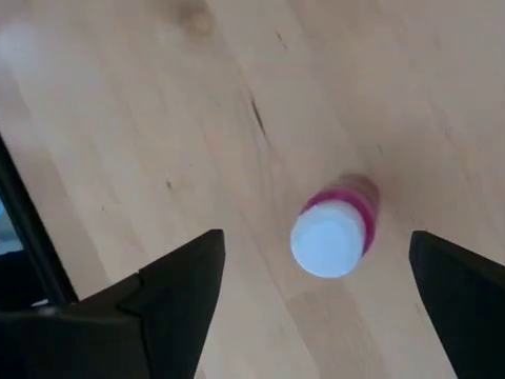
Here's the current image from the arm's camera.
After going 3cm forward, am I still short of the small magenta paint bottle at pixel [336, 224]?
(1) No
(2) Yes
(1) No
